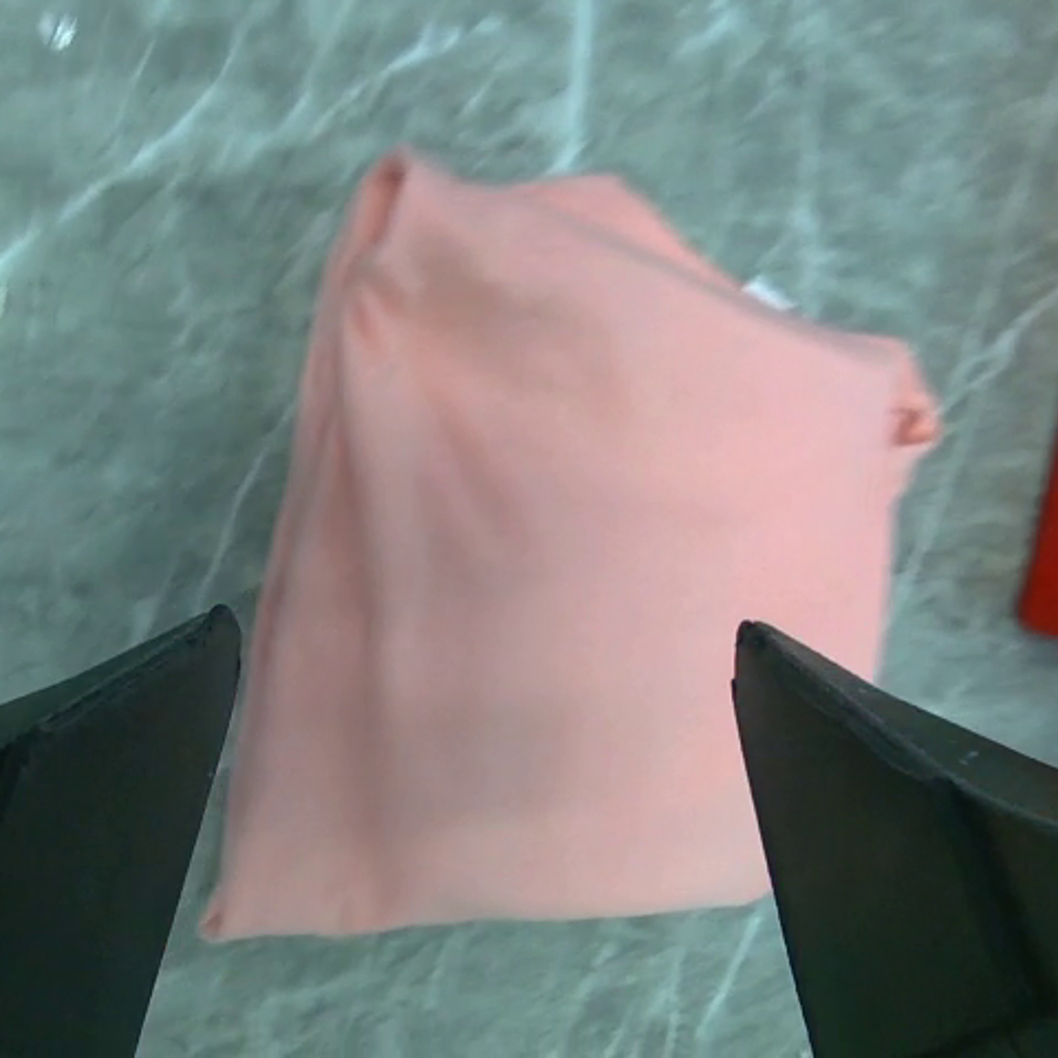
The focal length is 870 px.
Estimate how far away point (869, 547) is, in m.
0.331
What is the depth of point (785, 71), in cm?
31.8
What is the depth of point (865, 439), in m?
0.329
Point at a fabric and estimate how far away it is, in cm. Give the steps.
Location: (576, 457)
Edge pixels: (522, 918), (655, 212)
Span in pixels = √((655 − 522)² + (918 − 212)²) = 718 px
True span ≈ 23.4 cm
Distance = focal length × true span / span in pixels = 870 × 23.4 / 718 = 28.4 cm
